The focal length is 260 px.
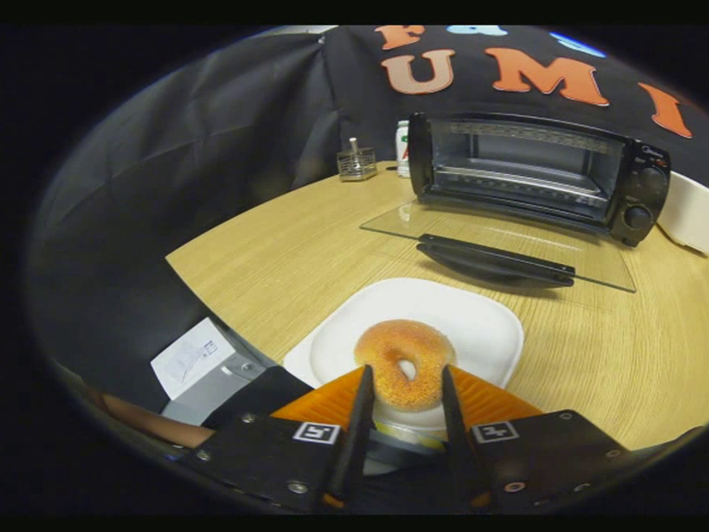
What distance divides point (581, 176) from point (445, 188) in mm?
281

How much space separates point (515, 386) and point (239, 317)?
29.1 cm

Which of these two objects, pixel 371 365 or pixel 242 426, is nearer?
pixel 242 426

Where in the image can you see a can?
(403,149)

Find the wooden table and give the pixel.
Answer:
(649,358)

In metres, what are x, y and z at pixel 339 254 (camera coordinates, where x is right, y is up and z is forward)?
(-0.020, 0.018, 0.336)

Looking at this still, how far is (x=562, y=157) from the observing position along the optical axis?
1.128ft

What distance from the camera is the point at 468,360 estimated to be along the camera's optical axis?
16.4cm

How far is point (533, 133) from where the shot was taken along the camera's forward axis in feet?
0.871

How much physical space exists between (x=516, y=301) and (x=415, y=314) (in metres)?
0.093

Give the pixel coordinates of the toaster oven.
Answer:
[541,175]

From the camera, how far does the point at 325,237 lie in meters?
0.387

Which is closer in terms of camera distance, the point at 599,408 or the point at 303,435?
the point at 303,435

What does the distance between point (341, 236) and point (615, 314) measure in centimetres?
35.9

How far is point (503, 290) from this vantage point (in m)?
0.212

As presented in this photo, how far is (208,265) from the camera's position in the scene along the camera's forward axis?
16.96 inches

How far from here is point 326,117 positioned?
3.148 feet

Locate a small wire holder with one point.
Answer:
(356, 163)

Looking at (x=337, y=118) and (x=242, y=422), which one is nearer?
(x=242, y=422)

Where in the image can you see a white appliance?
(693, 213)

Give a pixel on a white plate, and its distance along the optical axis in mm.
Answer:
(481, 326), 181 mm

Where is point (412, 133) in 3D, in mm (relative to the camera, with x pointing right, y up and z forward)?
(75, 231, 340)

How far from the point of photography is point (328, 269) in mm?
312
